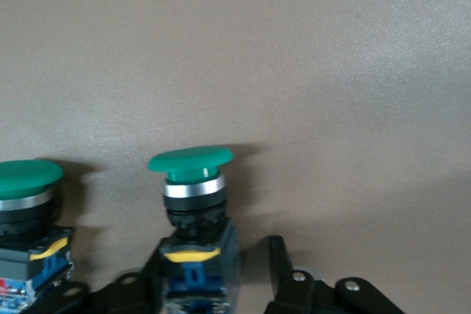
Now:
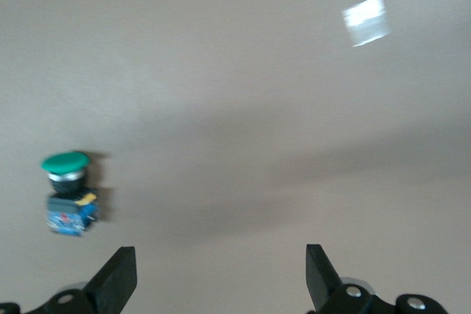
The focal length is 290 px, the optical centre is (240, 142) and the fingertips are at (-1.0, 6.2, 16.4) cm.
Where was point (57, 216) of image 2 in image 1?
out of view
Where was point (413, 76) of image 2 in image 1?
out of view
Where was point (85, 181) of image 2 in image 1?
[55, 216]
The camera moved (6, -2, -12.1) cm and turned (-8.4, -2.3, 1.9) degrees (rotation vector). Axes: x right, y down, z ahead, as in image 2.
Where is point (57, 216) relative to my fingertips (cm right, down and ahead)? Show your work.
Same point in image 1: out of view, so can't triangulate
Depth ~ 28.1 cm
Right of the camera ~ -18.0 cm
Down from the camera ~ 7.3 cm
Offset = (right, down, depth) - fingertips = (-18.0, 7.3, 28.1) - (-1.0, 6.2, 16.4) = (-17.0, 1.1, 11.7) cm
Between the fingers? no
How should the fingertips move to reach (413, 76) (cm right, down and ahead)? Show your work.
Same point in image 1: out of view, so can't triangulate
Depth ~ 22.6 cm
Right of the camera = (x - centre x) * depth / focal length = (413 - 240) * 22.6 / 290 = 13.5 cm
Down from the camera = (y - centre y) * depth / focal length = (76 - 142) * 22.6 / 290 = -5.1 cm
Offset = (right, down, depth) - fingertips = (13.5, -5.1, 22.6) - (-1.0, 6.2, 16.4) = (14.5, -11.3, 6.2) cm
Between the fingers? no
